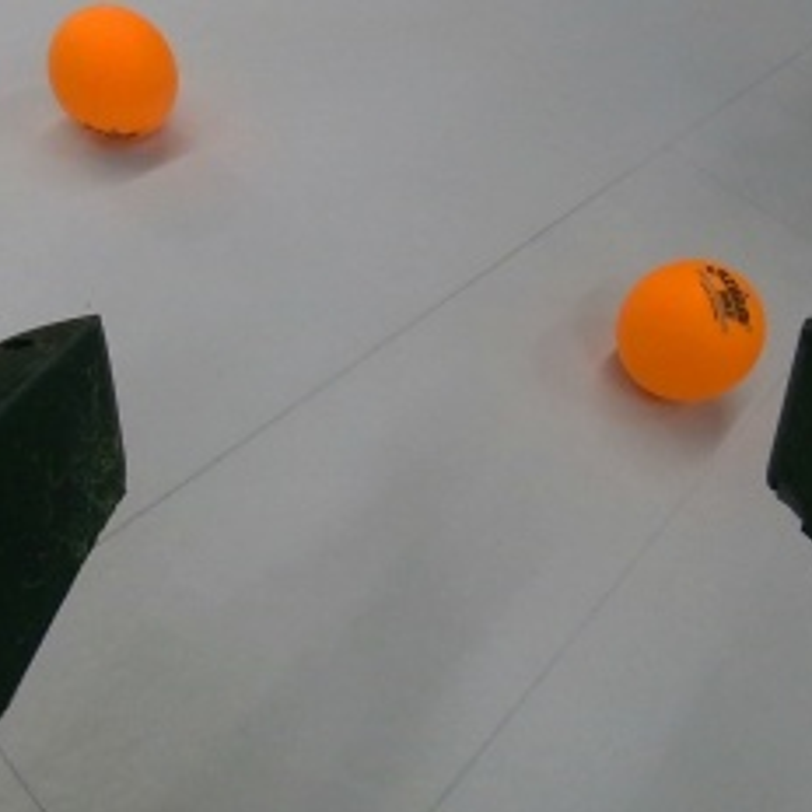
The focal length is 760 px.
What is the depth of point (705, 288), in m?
0.20
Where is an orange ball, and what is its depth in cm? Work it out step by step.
Position in the image: (691, 323)
Opposite edges: (617, 330), (764, 330)
Size in the image = 764 - 617 = 147 px
Actual size ~ 3.8 cm
Depth = focal length * actual size / size in the image = 760 * 3.8 / 147 = 19.6 cm
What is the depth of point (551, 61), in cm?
34.3
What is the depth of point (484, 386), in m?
0.22
